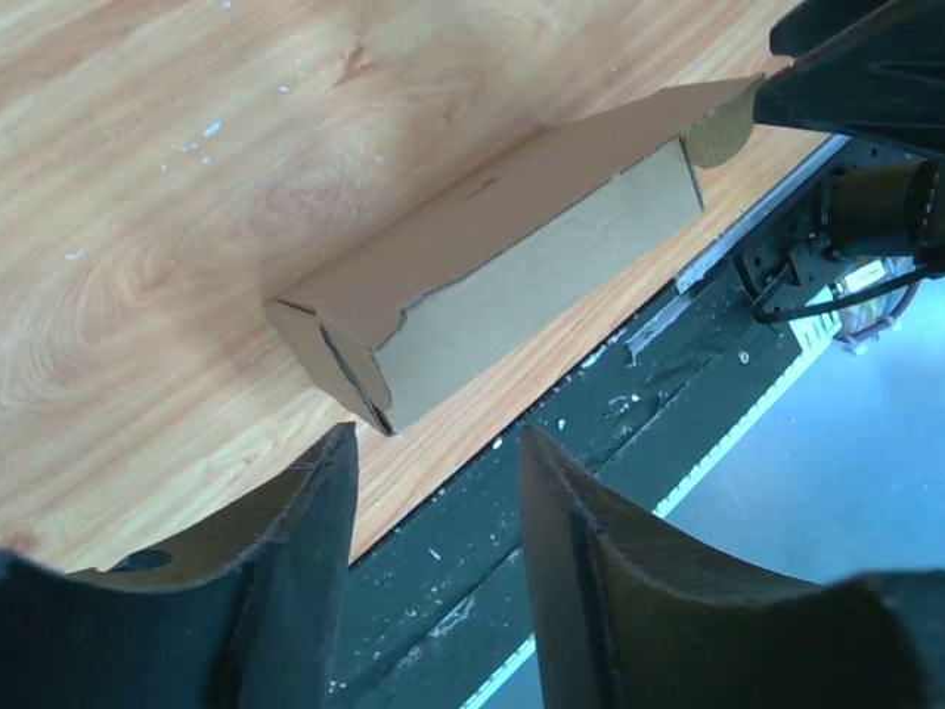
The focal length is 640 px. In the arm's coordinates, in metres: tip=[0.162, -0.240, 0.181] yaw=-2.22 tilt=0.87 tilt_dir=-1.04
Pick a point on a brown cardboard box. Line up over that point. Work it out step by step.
Brown cardboard box: at (402, 318)
Where the gripper would land: (287, 359)
Offset right in the image ~ 0.011 m
Offset up in the image ~ 0.025 m
Image right, in the arm's axes = (cos(yaw), sin(yaw)) = (cos(-2.22), sin(-2.22)) = (-0.605, -0.797)
Image up, in the arm's axes = (-sin(yaw), cos(yaw)) = (0.797, -0.605)
Move = offset right * image right + offset up * image up = 0.011 * (-0.605, -0.797) + 0.025 * (0.797, -0.605) = (0.013, -0.024) m
New position = tip + move = (0.162, -0.240) + (0.013, -0.024) = (0.175, -0.264) m
Distance to move = sqrt(0.013**2 + (-0.024)**2) = 0.027 m
Lined up to begin with (within 0.02 m)? 0.027 >= 0.02, so no
